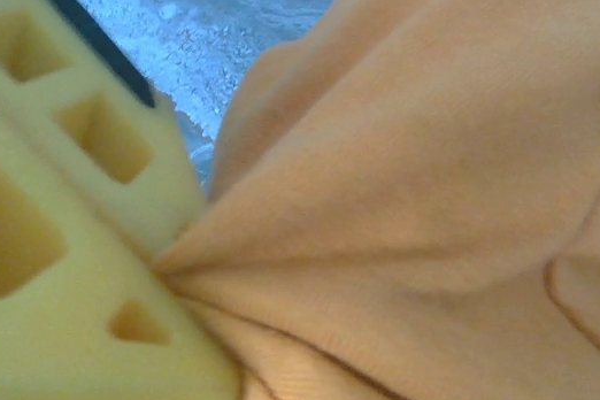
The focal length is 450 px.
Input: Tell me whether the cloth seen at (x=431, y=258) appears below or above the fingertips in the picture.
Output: above
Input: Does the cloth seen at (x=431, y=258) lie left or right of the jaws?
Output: right
